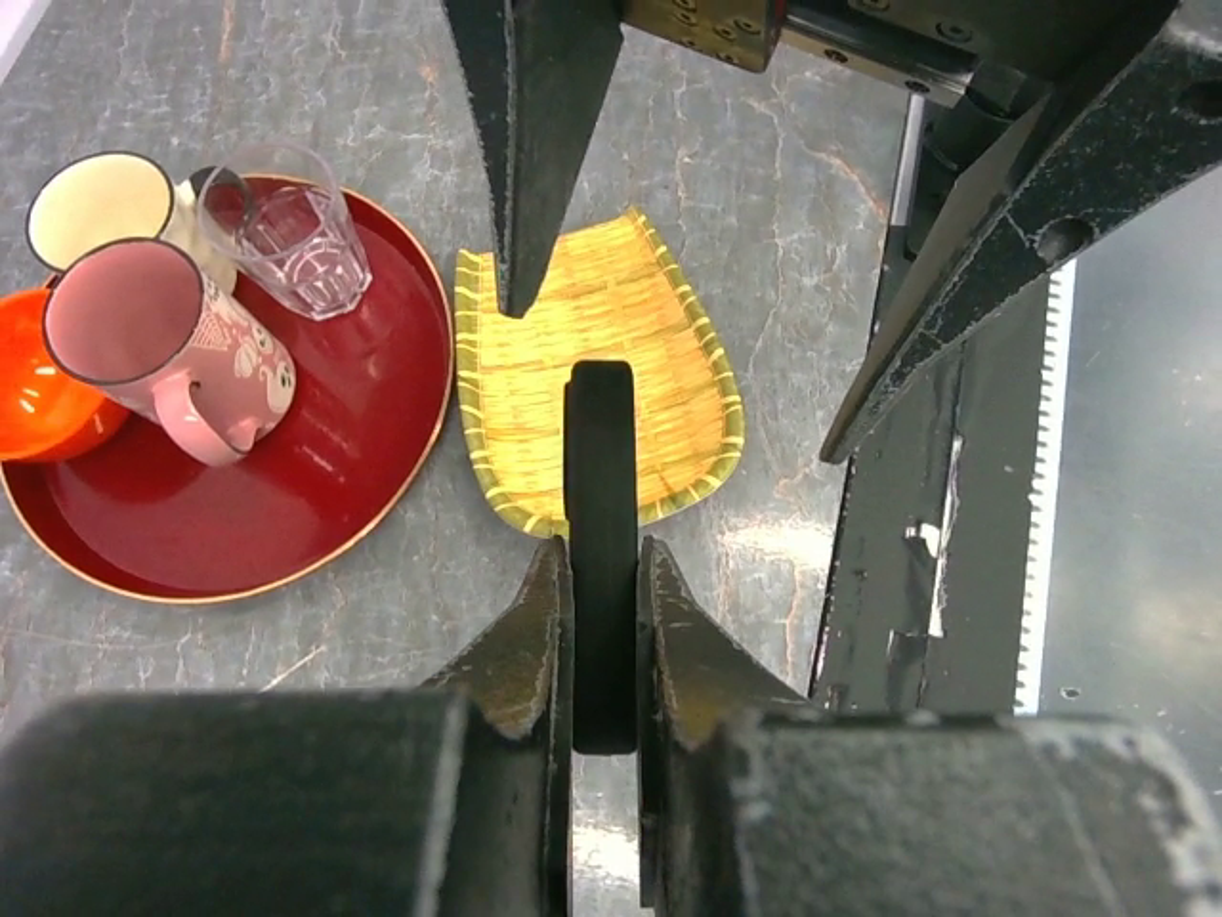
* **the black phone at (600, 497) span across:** 1.1 cm.
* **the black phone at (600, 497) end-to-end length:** 7.2 cm.
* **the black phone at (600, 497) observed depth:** 13.2 cm.
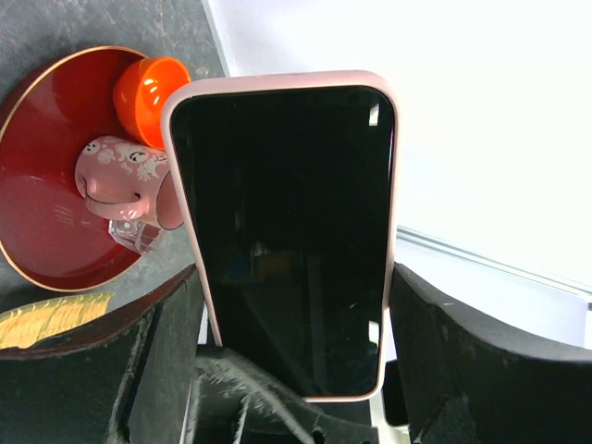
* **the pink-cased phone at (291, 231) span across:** 7.2 cm.
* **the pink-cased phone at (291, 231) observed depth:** 13.2 cm.
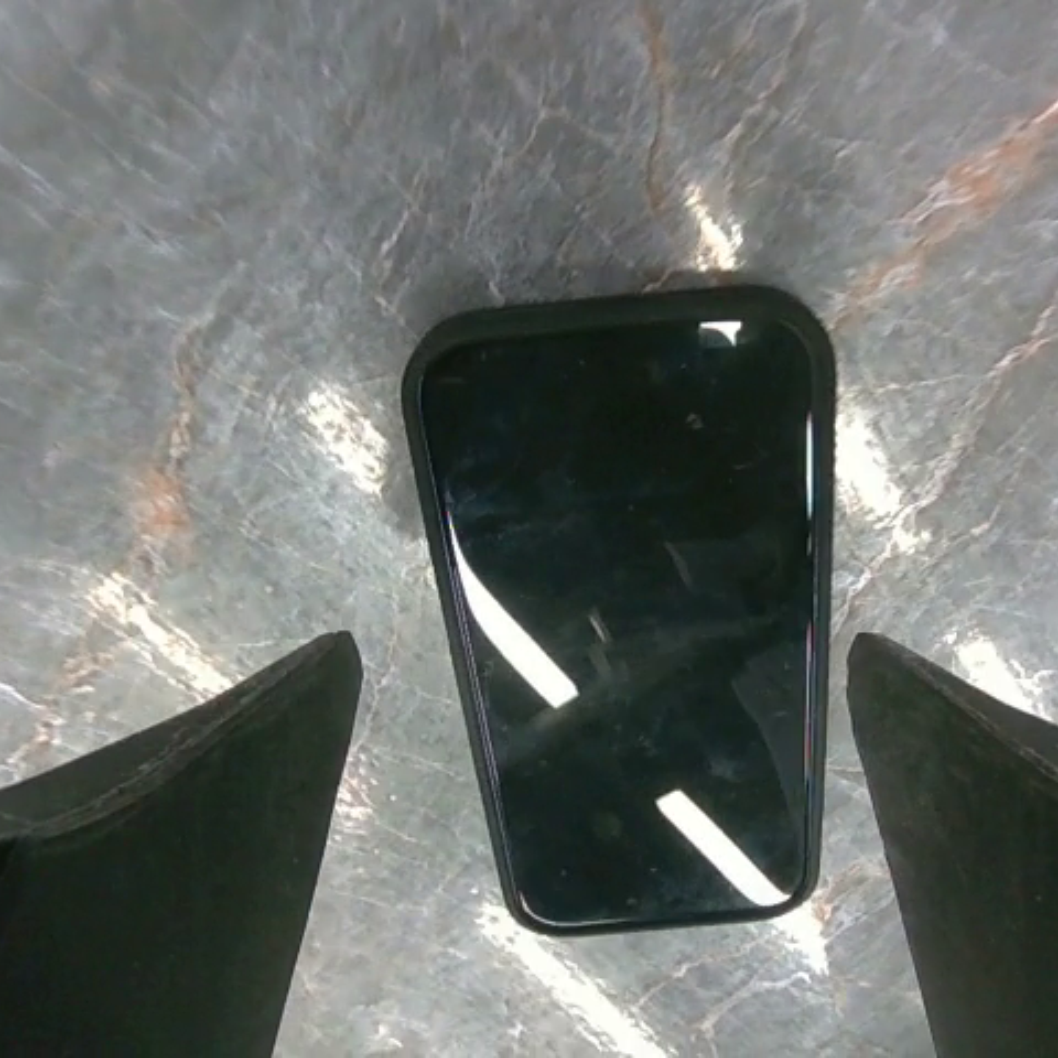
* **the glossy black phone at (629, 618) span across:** 7.6 cm.
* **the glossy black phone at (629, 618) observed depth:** 17.1 cm.
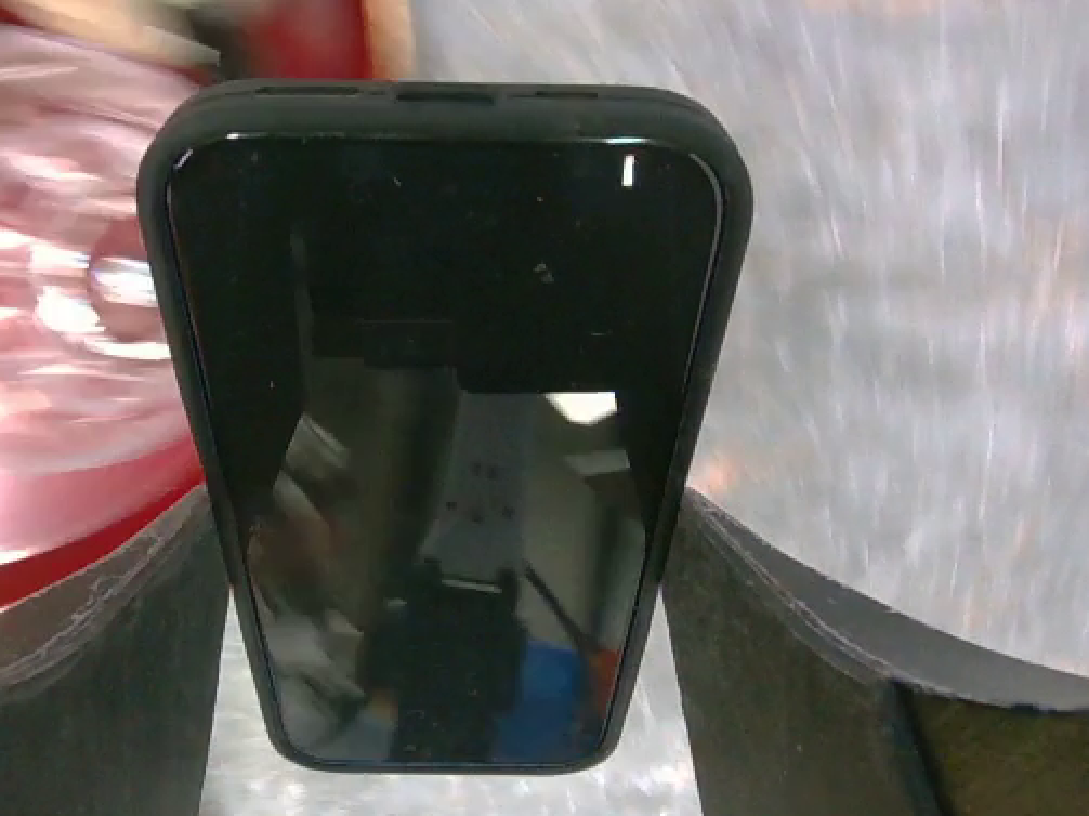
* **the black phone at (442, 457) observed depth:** 12.8 cm.
